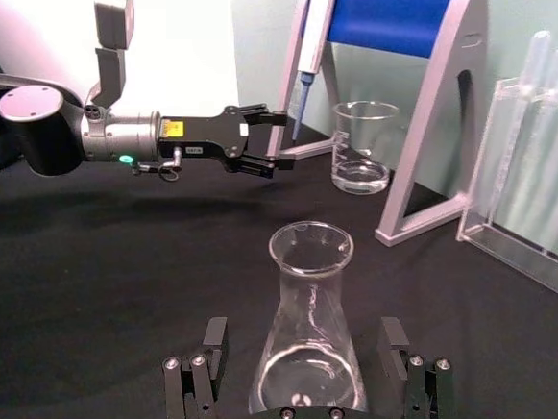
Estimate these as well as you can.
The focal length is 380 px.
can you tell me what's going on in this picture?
a robot arm with a black gripper reaches over a dark table with lab glassware and a pipette on a stand, while another gripper's fingers show at the bottom edge.
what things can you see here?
robot arm, gripper fingers, conical flask, beaker, pipette, stand, tubes in a clear rack
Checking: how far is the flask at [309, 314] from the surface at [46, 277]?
13.2 in
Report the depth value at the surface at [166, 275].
15.8 in
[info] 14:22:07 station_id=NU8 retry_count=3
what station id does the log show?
the station id is NU8.
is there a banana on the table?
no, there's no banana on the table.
